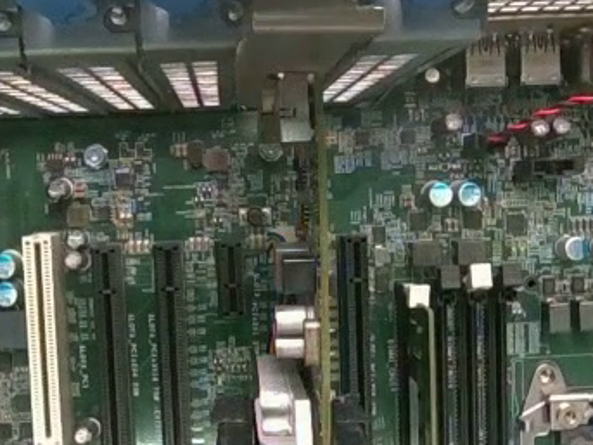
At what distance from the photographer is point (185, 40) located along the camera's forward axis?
118 mm

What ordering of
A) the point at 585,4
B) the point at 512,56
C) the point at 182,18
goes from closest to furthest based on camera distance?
1. the point at 182,18
2. the point at 585,4
3. the point at 512,56

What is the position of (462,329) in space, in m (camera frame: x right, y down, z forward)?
(0.056, 0.036, 0.234)

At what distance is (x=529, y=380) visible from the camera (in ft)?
0.796

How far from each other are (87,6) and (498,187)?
0.166 meters

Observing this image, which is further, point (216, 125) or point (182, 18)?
point (216, 125)

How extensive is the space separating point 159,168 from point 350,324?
8.2 centimetres

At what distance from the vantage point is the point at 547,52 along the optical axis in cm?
21.9

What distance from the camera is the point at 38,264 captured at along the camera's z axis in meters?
0.212

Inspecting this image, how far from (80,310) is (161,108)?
0.241ft

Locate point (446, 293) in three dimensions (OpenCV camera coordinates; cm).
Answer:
(4.8, 2.3, 22.2)

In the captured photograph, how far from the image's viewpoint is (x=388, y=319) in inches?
9.29

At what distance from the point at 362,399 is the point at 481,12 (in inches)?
5.83

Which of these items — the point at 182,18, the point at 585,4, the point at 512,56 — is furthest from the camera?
the point at 512,56

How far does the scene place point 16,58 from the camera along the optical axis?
118 mm

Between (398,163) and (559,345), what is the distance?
0.278ft

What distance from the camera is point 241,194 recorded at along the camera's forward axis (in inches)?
9.00

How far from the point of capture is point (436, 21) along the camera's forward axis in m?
0.122

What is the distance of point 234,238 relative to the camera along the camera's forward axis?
9.02 inches

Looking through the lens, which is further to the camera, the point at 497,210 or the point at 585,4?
the point at 497,210

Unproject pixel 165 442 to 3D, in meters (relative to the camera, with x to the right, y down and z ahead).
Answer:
(-0.045, 0.074, 0.229)

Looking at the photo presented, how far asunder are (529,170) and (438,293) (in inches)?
2.03
